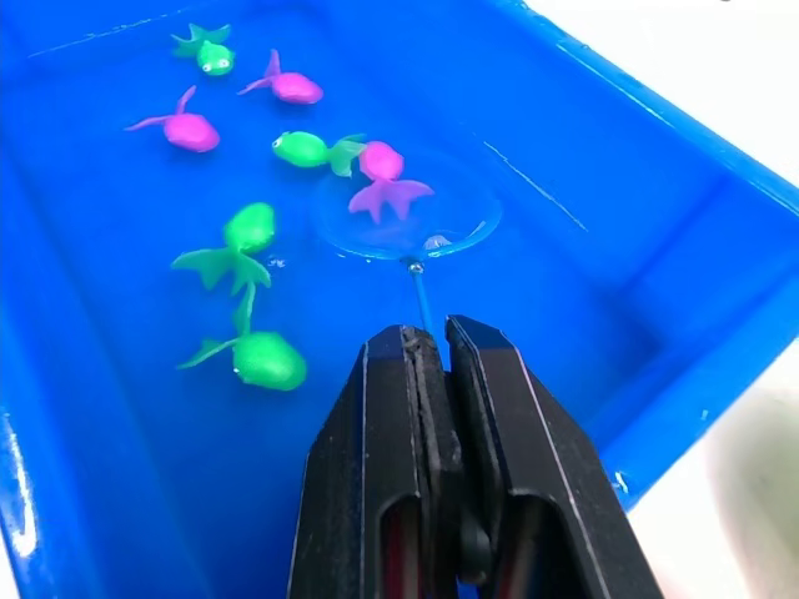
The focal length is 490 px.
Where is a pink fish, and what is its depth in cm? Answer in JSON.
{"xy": [383, 174], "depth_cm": 20.0}
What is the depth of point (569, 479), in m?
0.058
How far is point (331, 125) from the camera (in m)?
0.224
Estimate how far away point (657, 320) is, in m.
0.180
